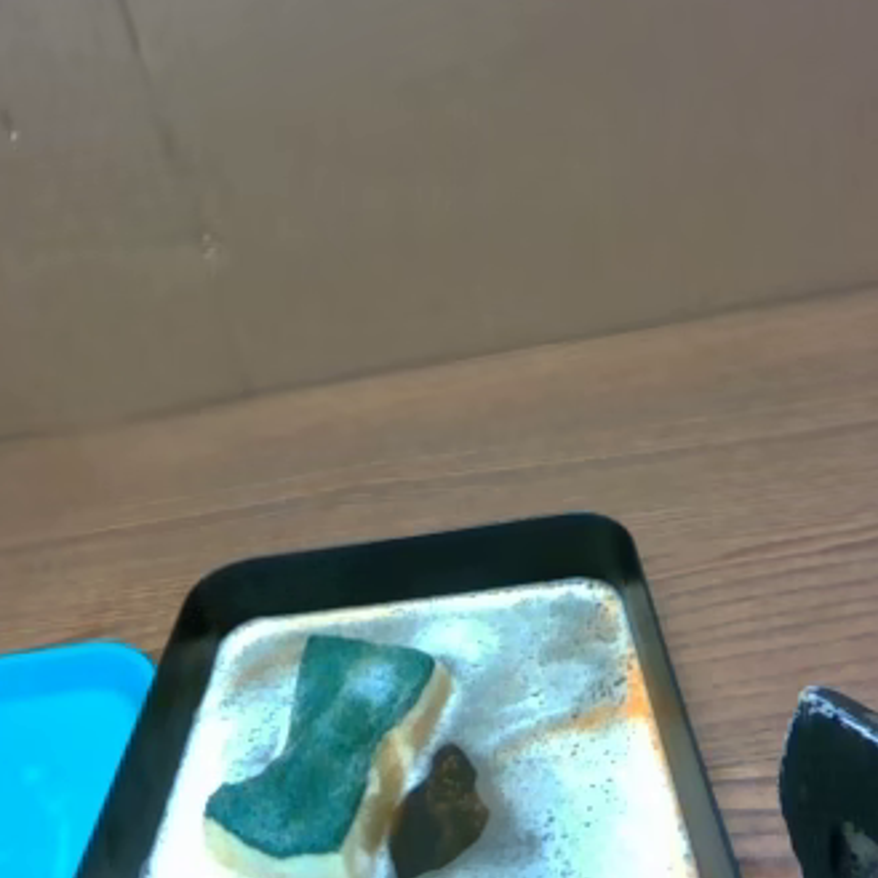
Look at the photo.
1. Specify the displacement of the fingertips to the green-topped sponge, resolved along the gripper's left-right, up-down and forward-back axes.
a: left: 21mm; up: 153mm; forward: 117mm
b: right: 21mm; down: 153mm; forward: 117mm
c: left: 21mm; down: 153mm; forward: 117mm
d: right: 21mm; up: 153mm; forward: 117mm
c
2. Right or left: which way to slide the gripper toward the teal tray seen at column 41, row 703?
a: left
b: right
a
3. How should I move, left or right, to get my gripper in line with the black tray seen at column 535, row 551?
a: left
b: right
b
4. Report the distance the black tray seen at column 535, row 551 lies ahead of the fingertips along the gripper's heading.
a: 816mm
b: 440mm
c: 238mm
d: 128mm
c
5. What is the depth gap between the gripper fingertips and the teal tray seen at column 41, row 703, along the approach direction only?
a: 226mm
b: 133mm
a
